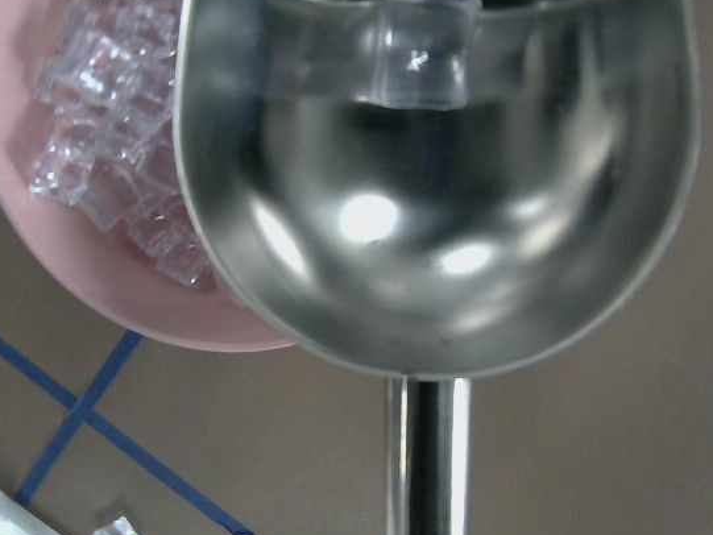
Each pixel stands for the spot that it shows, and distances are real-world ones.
Going straight from the spot at (436, 481) to the spot at (664, 166) covers 78 millimetres.
Measured from the camera, the spot at (535, 239) is 129 millimetres away.
The z-distance from the camera to the spot at (229, 62) is 131 millimetres.
Seen from the camera, of the spot at (473, 272) and the spot at (313, 476) the further one is the spot at (313, 476).
